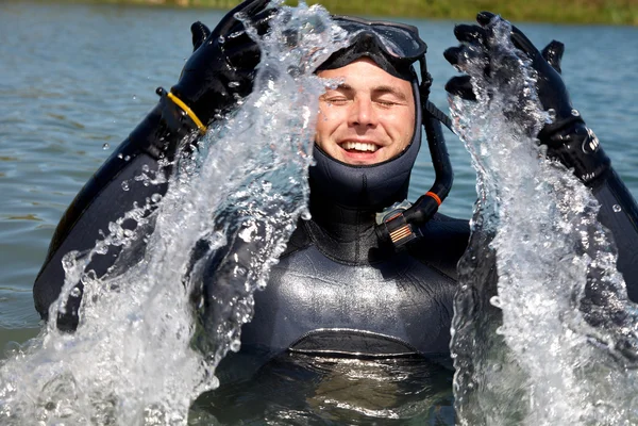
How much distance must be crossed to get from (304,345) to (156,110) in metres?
0.93

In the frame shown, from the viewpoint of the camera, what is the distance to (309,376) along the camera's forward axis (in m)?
2.93

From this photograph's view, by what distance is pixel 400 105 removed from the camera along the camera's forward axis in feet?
9.55

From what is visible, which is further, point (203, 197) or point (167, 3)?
point (167, 3)

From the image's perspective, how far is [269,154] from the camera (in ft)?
10.4

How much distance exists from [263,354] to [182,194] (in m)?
0.61

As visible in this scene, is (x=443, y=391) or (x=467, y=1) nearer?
(x=443, y=391)

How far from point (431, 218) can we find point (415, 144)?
1.09 ft

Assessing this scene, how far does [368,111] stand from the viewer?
9.23ft

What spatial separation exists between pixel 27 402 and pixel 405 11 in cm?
2602

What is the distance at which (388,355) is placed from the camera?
118 inches

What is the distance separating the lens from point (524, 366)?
111 inches

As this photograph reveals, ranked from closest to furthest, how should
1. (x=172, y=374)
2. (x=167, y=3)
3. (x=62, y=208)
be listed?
(x=172, y=374) → (x=62, y=208) → (x=167, y=3)

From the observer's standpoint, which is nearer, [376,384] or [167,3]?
[376,384]

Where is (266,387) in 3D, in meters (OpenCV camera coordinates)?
(-0.17, 0.57, 2.90)

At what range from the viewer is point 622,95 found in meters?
9.77

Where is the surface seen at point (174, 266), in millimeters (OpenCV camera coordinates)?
(-461, 172, 2820)

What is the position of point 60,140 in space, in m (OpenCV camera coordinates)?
(-1.94, -0.54, 6.59)

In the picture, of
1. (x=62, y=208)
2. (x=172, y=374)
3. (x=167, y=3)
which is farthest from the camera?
(x=167, y=3)

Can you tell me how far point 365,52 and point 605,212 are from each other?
0.92m

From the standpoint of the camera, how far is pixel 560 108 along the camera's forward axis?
2803 mm

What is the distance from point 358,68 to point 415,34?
0.29 m

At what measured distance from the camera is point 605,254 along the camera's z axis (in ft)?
9.11
